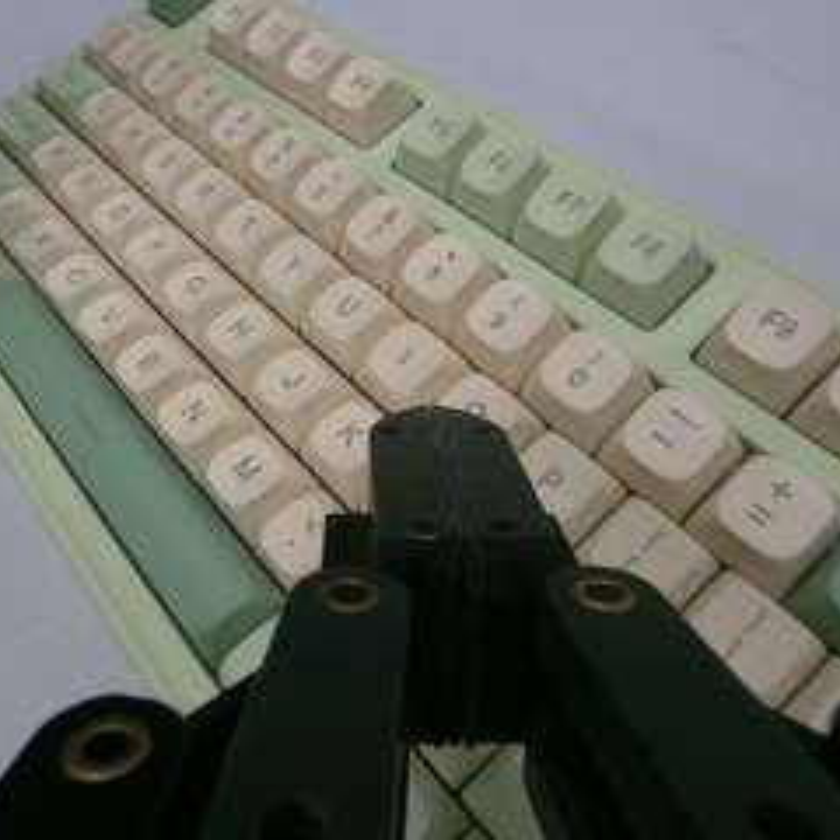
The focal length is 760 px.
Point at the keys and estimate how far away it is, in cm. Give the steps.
Location: (323, 316)
Endpoints: (323, 349), (378, 290)
Size in the image = sqrt((378 - 323)^2 + (349 - 290)^2) = 81 px
Real size ≈ 1.7 cm
Distance = focal length * real size / size in the image = 760 * 1.7 / 81 = 16.0 cm
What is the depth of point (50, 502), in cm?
16.1
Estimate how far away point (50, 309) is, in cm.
18.9
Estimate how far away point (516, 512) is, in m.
0.072
